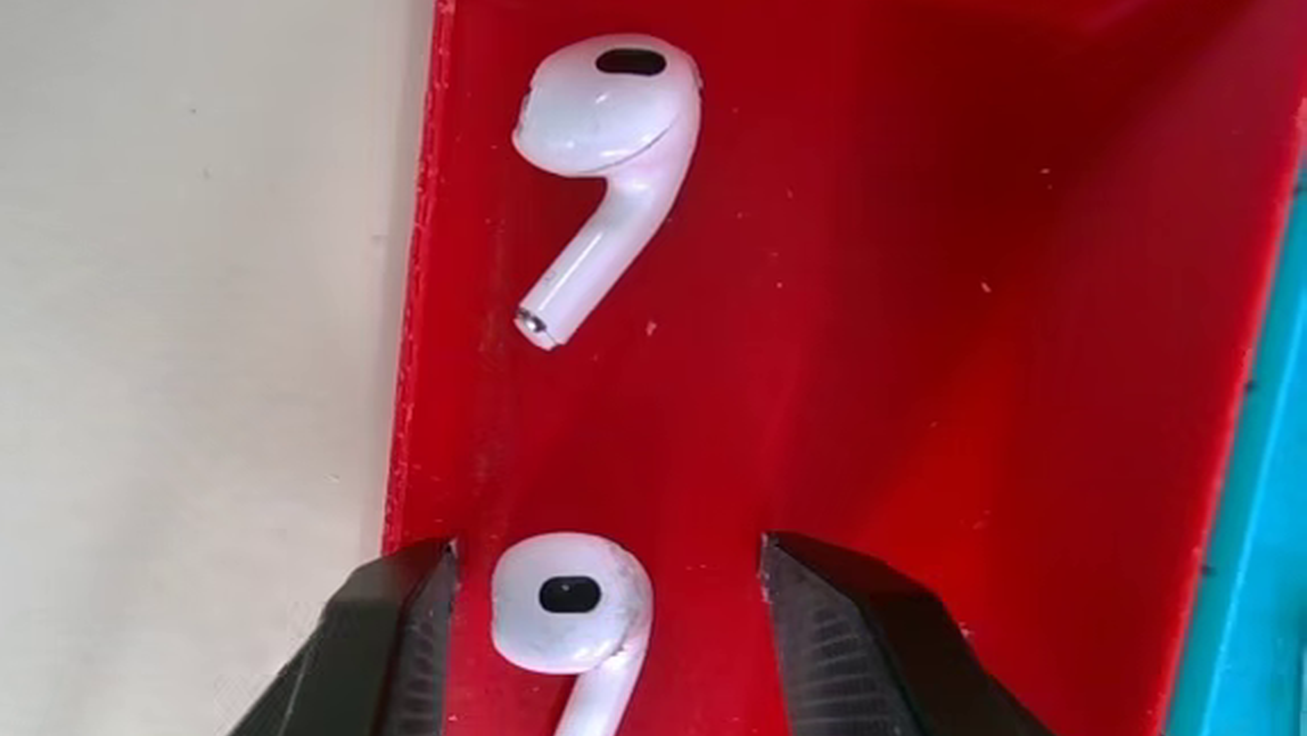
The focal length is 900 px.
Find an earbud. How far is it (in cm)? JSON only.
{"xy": [611, 105], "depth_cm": 9.5}
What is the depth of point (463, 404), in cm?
11.0
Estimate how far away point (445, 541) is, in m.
0.095
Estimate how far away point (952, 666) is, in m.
0.067
